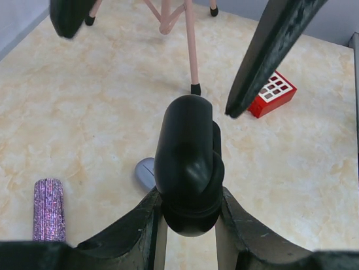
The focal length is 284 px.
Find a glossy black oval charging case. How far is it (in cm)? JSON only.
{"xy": [189, 161], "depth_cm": 10.4}
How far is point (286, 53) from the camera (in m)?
0.078
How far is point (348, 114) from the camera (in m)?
0.577
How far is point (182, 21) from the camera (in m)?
0.677
